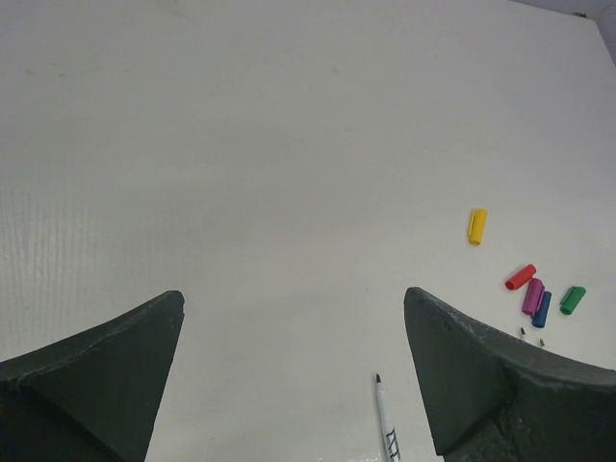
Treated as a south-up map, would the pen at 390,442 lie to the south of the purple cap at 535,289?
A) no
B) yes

A) no

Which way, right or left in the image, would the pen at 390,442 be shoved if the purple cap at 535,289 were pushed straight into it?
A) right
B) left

B) left

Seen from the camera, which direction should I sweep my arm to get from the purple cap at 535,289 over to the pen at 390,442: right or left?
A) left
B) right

A) left

